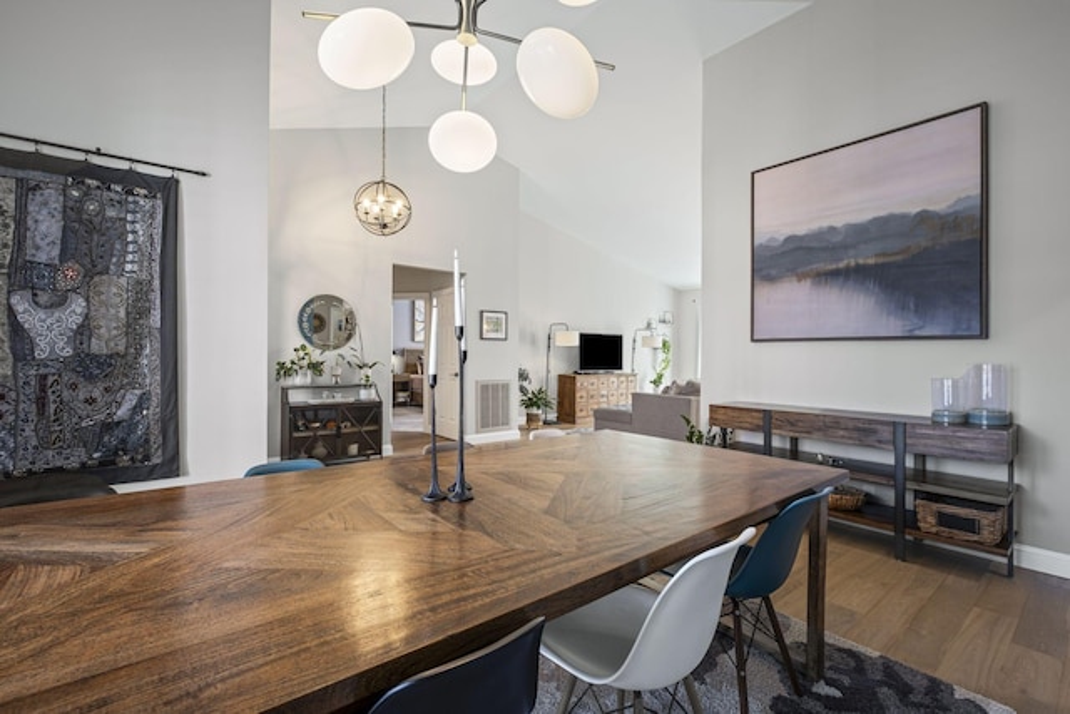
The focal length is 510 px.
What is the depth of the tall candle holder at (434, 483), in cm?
137.6
